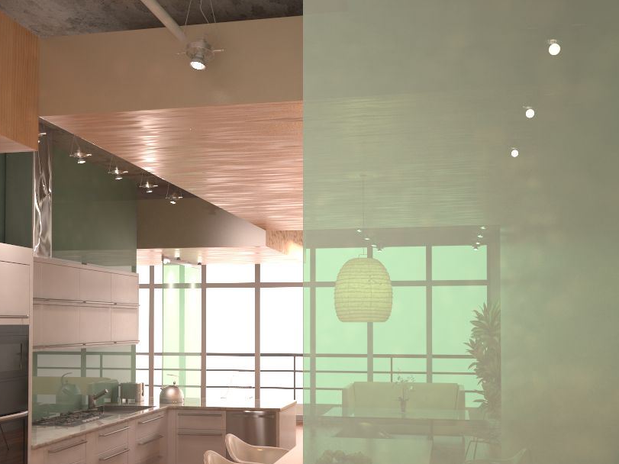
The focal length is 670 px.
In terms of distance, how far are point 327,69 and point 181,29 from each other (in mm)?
1468

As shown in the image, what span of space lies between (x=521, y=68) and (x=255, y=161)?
2607 millimetres

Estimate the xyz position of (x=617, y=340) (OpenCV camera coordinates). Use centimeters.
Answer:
(86, 30, 184)

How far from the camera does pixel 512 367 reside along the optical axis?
1.88 meters

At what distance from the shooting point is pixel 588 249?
74.3 inches

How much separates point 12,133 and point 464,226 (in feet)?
7.62

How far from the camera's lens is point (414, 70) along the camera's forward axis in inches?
81.0

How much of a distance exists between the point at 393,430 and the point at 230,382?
10.5 metres

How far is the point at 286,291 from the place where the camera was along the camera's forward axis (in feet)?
39.4

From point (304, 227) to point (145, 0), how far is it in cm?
150

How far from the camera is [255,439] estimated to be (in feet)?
21.7

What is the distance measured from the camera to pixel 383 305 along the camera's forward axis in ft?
6.50

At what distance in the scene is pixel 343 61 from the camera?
2106 mm

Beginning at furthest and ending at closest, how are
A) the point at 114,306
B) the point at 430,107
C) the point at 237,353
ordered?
the point at 237,353 → the point at 114,306 → the point at 430,107

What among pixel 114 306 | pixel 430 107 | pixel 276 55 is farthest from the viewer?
pixel 114 306

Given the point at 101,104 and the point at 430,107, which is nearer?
the point at 430,107

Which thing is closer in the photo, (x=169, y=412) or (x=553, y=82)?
(x=553, y=82)

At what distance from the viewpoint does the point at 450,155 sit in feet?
6.57

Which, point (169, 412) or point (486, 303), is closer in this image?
point (486, 303)

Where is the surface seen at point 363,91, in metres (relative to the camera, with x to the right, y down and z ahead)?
(0.16, -0.42, 2.08)

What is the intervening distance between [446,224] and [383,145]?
0.30 m

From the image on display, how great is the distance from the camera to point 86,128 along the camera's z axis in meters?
3.71

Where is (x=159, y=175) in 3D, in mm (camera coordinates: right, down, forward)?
(-1054, -392, 4832)
